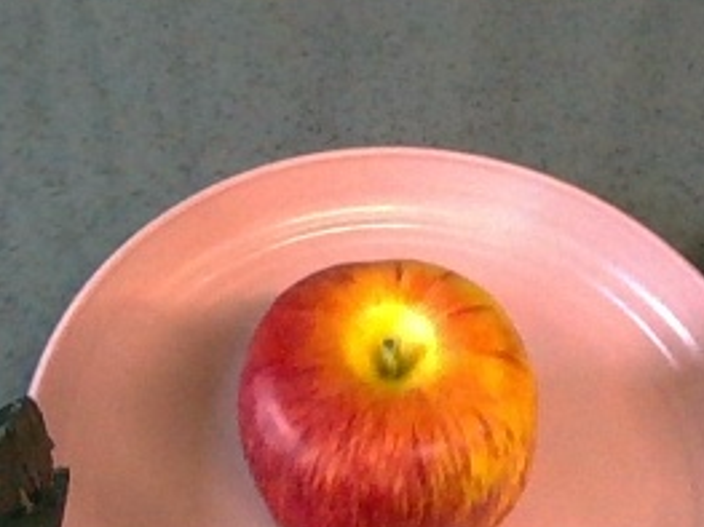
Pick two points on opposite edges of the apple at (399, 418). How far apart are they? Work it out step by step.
Physical span ≈ 6.5 cm
Endpoints: (239, 418), (536, 418)
Span in the image = 536 - 239 = 297 px
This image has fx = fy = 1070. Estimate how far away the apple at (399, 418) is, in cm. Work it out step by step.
Distance from the camera = focal length * physical span / span in the image = 1070 * 6.5 / 297 = 23.4 cm
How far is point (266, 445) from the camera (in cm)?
22.6
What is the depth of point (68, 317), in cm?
27.9
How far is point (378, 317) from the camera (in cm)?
24.0
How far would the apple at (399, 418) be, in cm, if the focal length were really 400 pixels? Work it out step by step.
Distance from the camera = focal length * physical span / span in the image = 400 * 6.5 / 297 = 8.8 cm
